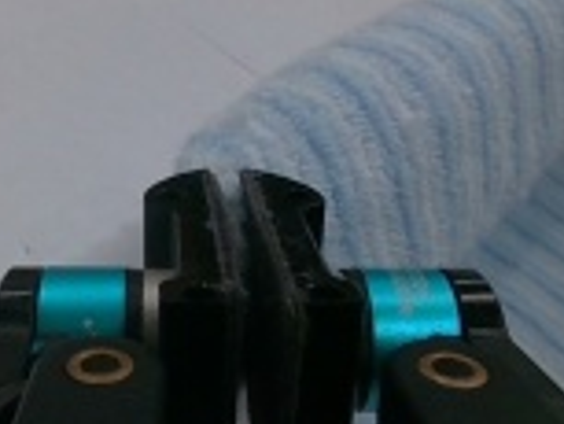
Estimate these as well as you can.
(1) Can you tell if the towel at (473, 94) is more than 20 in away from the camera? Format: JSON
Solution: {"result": false}
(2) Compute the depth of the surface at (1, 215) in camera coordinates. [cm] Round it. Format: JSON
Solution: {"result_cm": 21}
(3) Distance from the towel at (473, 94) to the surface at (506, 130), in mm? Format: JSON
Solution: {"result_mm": 15}
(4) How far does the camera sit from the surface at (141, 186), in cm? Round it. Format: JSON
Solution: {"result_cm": 23}
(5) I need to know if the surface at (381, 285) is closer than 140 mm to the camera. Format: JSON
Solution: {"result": true}
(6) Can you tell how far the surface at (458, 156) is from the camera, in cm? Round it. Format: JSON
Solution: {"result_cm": 19}
